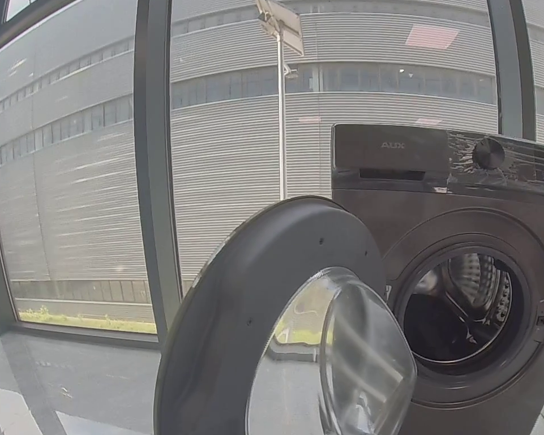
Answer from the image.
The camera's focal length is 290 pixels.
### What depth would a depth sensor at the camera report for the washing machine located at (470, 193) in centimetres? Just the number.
48.9

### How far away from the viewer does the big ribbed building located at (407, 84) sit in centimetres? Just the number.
110.0

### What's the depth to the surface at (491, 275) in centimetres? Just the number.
52.8

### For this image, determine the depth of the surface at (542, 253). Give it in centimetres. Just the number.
46.5

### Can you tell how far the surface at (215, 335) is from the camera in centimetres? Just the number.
22.3

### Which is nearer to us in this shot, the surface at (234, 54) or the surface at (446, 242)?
surface at (446, 242)

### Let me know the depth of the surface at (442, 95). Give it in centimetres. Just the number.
107.4

